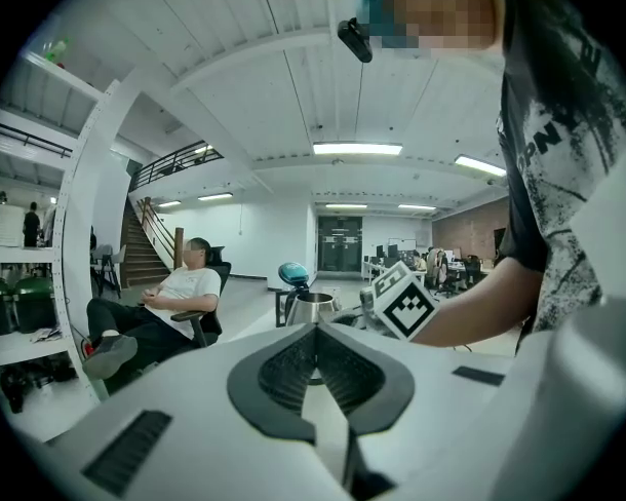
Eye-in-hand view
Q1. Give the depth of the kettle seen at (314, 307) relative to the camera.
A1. About 13.6 inches from the camera.

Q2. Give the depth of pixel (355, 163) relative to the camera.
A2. About 98.5 inches from the camera.

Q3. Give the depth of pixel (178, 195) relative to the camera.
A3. About 162.4 inches from the camera.

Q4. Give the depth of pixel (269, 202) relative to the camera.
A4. About 160.8 inches from the camera.

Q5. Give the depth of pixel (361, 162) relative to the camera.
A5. About 97.9 inches from the camera.

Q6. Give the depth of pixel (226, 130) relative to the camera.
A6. About 73.7 inches from the camera.

